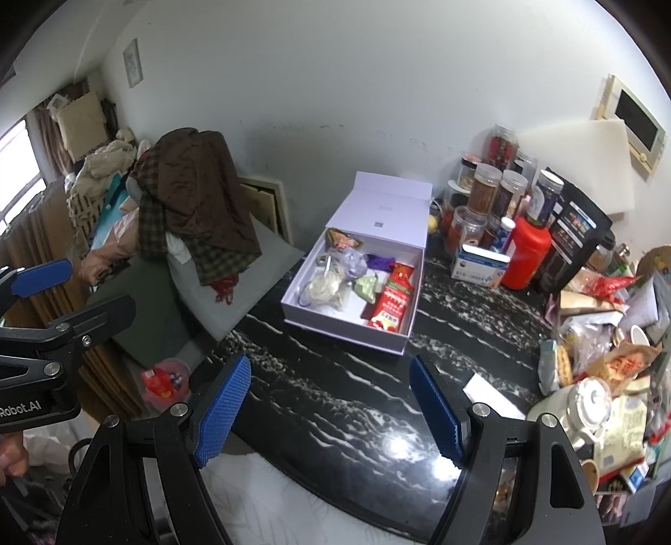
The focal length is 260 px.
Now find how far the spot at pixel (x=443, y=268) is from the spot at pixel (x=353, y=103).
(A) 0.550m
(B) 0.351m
A
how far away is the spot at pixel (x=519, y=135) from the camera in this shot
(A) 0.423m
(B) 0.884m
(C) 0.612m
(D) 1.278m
A
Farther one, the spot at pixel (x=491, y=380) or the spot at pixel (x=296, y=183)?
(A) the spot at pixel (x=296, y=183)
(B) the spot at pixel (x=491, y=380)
A
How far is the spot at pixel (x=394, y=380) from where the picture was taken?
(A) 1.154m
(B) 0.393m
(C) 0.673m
B
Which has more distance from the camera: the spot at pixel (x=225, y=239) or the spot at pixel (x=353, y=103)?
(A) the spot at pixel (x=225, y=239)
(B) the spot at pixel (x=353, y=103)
A
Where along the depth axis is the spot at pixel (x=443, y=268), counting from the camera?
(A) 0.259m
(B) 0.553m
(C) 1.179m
B
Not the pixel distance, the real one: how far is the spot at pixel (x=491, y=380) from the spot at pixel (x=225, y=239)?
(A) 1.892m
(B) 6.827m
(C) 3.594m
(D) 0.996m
D
